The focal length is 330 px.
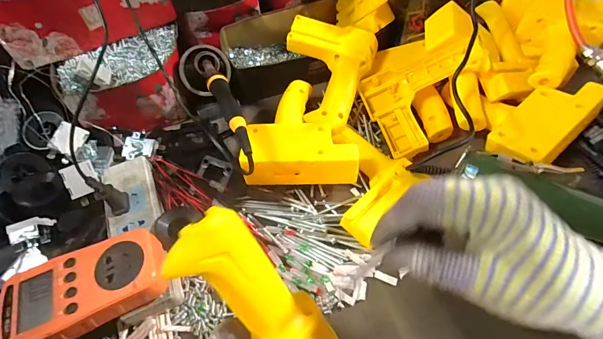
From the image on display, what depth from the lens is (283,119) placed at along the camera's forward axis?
39.8 cm

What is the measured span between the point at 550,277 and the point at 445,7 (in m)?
0.364

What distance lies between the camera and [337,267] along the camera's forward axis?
33.8 centimetres

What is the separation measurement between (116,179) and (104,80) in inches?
4.86

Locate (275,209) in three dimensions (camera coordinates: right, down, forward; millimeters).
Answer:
(-30, 45, 383)

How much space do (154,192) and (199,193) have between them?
5.0 centimetres

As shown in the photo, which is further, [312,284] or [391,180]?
[391,180]

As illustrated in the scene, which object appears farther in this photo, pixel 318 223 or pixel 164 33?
pixel 164 33

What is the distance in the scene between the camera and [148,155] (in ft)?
1.337

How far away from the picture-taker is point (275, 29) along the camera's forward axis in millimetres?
531

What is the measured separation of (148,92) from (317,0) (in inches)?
11.61

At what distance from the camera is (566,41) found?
1.327 feet

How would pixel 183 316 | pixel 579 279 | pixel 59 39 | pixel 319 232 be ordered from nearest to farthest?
pixel 579 279
pixel 183 316
pixel 319 232
pixel 59 39

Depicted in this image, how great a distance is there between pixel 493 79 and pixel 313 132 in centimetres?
22.1

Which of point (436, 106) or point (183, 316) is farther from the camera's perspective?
point (436, 106)

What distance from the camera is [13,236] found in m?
0.347

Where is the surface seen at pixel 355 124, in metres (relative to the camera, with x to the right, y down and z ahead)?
(0.072, -0.059, 0.446)

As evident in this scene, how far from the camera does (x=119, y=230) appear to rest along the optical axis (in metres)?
0.350

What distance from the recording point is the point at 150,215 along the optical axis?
35.6 cm

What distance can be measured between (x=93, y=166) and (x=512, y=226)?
1.359 ft

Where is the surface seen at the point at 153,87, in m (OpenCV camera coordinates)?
(-0.188, -0.105, 0.424)

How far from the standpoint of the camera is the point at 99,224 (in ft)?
1.185

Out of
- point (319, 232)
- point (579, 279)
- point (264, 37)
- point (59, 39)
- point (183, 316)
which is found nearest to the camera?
point (579, 279)
